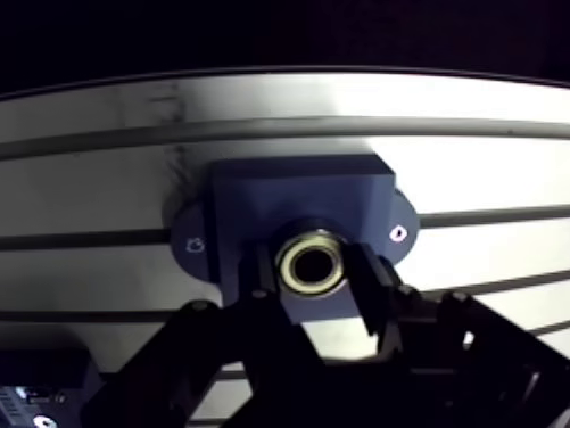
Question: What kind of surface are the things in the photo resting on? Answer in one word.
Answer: Table

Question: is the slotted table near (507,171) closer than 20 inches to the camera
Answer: yes

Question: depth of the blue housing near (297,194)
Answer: 6.9 inches

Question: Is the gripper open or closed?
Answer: Partly open, around a metal ring

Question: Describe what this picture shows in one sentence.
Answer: A dark gripper is around a metal ring with a dark hole, in front of a dark blue block with rounded tabs on a pale, grooved surface.

